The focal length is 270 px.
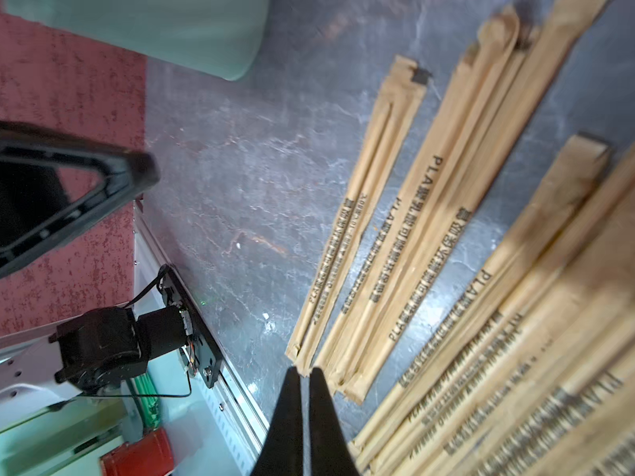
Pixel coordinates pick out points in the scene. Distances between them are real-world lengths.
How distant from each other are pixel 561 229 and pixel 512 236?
0.02m

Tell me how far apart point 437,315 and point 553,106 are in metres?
0.11

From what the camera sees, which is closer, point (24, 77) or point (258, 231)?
point (258, 231)

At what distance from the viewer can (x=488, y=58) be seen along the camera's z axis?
129 millimetres

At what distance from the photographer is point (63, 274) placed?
1.815ft

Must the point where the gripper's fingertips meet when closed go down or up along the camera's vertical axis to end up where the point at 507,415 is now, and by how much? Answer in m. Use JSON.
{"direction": "down", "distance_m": 0.038}

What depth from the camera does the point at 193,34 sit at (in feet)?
0.68

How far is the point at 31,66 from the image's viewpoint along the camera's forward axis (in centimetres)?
37.8

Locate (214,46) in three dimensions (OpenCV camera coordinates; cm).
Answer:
(-8.8, -15.1, 22.1)

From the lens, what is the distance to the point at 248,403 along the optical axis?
33.8cm

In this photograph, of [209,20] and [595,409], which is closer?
[595,409]

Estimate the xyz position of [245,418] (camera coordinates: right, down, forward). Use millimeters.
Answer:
(-94, 218, 347)

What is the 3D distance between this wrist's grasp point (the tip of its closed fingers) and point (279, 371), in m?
0.20

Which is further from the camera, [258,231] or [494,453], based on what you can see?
[258,231]

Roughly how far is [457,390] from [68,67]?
63.1 cm

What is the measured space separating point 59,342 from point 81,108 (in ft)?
1.18

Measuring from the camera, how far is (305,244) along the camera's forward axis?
0.23m

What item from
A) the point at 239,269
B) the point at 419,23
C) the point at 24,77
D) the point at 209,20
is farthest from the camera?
the point at 24,77

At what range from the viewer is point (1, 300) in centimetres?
50.1

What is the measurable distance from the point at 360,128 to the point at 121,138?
20.87 inches

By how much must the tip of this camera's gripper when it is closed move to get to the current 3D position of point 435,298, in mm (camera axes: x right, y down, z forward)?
(72, -16, 65)

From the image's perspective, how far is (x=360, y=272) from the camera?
19.5cm

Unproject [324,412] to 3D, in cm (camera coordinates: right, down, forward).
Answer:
(0.2, 4.4, 7.4)

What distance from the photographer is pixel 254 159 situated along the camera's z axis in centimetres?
26.2

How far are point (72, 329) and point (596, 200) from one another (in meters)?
0.49

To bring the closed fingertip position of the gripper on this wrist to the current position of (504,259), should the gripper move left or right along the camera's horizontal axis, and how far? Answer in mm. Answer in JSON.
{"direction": "right", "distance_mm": 95}

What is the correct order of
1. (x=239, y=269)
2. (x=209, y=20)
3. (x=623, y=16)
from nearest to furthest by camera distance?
(x=623, y=16), (x=209, y=20), (x=239, y=269)
